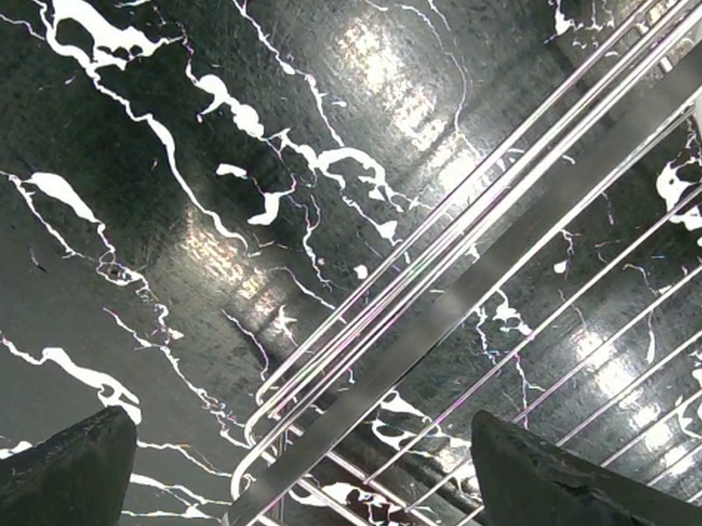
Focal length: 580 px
Where does the dish rack at <273, 492> sit laterally compared with the fingertips in cm?
=> For the dish rack at <273, 492>: 0.9 cm to the left.
